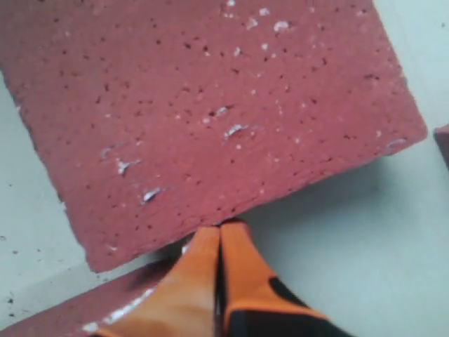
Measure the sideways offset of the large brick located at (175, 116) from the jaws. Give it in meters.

Probably 0.015 m left.

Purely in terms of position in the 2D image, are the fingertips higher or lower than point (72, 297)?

The fingertips are higher in the 2D image.

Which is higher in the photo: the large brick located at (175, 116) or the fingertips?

The large brick located at (175, 116) is higher in the photo.

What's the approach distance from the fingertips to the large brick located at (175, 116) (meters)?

Roughly 0.009 m ahead of the tips.

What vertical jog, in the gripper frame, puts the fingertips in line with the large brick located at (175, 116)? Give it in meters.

Go 0.044 m up.

